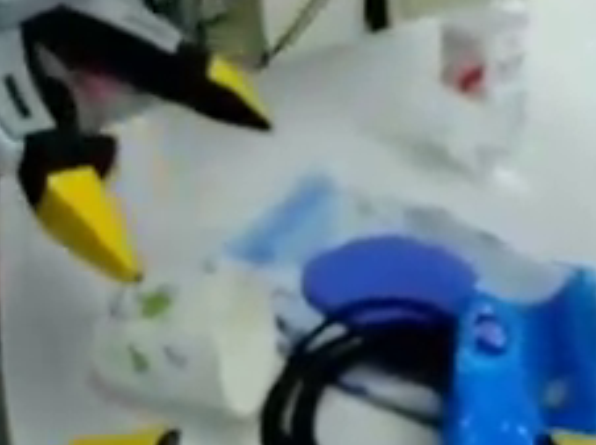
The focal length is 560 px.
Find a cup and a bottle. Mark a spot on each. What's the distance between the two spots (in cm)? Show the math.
Cup: at (183, 340), depth ≈ 23.4 cm
Bottle: at (483, 38), depth ≈ 33.8 cm
Gap across the image ≈ 22.9 cm
Depth gap = 33.8 − 23.4 = 10.4 cm
Distance = √(gap across the image² + depth gap²) = √(22.9² + 10.4²) = 25.2 cm
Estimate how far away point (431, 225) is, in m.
0.345
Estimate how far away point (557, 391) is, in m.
0.208
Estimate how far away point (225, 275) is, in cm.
25.5
